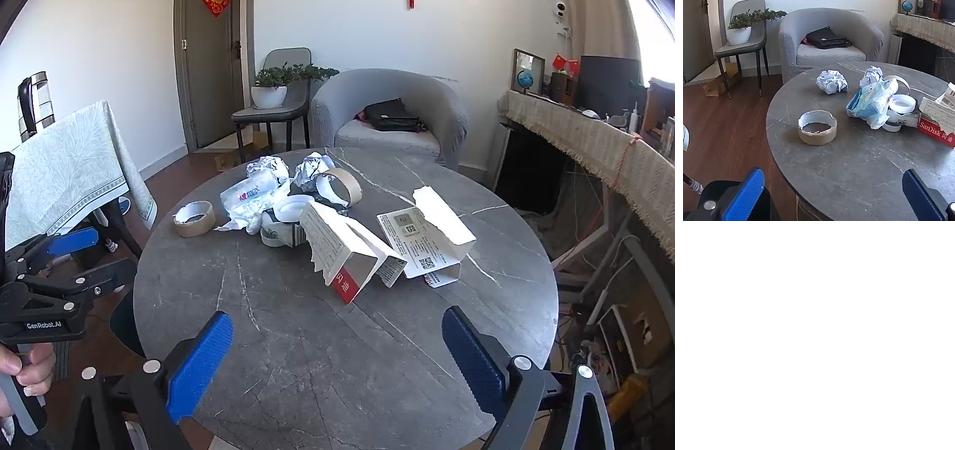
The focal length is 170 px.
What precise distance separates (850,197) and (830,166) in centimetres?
4.4

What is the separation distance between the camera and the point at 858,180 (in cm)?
16.5

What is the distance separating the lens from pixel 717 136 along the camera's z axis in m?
0.985

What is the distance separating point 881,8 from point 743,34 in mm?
1320

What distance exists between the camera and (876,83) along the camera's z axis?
233 mm

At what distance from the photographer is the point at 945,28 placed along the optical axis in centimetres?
83.7

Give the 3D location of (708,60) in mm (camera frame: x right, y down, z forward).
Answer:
(-1767, -820, 2278)

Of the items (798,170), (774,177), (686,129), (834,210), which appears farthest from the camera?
(774,177)

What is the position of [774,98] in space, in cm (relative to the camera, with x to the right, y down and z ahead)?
(-8.2, -2.2, 30.8)

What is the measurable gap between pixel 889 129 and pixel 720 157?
930 mm

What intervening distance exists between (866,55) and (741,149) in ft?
3.312

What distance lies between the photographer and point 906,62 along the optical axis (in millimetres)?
1479

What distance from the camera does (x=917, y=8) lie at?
139.2 centimetres

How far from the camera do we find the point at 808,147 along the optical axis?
207 mm

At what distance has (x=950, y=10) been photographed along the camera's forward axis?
109.0 cm

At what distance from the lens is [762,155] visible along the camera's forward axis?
34.09 inches

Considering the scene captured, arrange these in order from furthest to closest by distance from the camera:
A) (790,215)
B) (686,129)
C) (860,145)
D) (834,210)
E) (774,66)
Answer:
(774,66)
(790,215)
(686,129)
(860,145)
(834,210)

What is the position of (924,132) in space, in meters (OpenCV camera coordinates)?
(0.157, 0.031, 0.222)

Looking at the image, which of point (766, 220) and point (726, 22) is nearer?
point (766, 220)

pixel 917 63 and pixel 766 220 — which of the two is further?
pixel 917 63

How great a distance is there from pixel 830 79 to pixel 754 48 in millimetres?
1104

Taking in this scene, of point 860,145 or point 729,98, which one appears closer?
point 860,145

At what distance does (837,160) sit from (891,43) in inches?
67.39
